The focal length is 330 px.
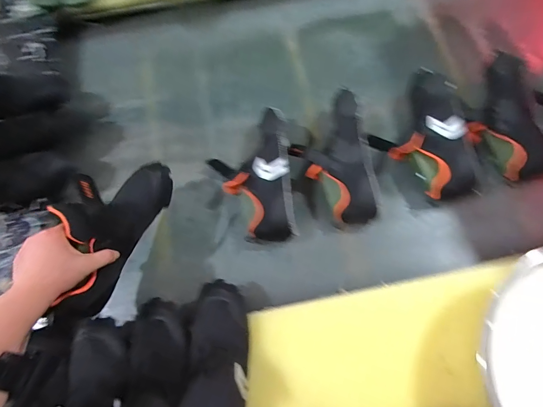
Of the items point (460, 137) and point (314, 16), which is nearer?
point (460, 137)

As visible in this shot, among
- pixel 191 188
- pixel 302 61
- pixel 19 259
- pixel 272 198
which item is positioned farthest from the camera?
pixel 302 61

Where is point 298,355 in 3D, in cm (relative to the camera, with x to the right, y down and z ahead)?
(4.4, 25.2, 54.2)

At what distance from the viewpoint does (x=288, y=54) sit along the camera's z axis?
2.574ft

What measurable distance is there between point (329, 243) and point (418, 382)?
0.272m

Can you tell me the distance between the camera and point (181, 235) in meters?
0.660

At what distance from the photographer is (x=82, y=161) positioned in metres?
0.695

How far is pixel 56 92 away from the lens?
0.706m

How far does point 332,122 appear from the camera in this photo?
66.7 cm

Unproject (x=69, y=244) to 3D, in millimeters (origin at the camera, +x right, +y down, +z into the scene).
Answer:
(-279, 56, 450)

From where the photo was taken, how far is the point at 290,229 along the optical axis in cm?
59.5

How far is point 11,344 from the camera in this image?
0.363 metres

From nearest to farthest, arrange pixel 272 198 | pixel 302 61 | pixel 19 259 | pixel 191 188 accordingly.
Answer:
pixel 19 259 < pixel 272 198 < pixel 191 188 < pixel 302 61

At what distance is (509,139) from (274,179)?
466mm

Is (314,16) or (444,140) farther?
(314,16)

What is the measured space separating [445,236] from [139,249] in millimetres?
598

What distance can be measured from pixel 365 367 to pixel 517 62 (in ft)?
2.143

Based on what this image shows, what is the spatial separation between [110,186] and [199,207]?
18.4cm

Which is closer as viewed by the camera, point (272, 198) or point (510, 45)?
point (272, 198)

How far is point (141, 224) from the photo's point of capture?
535mm

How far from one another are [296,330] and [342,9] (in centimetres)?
76.2

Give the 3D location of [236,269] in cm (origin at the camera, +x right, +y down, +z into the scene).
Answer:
(-6.7, 12.7, 62.8)

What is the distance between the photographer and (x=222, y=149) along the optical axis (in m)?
0.711
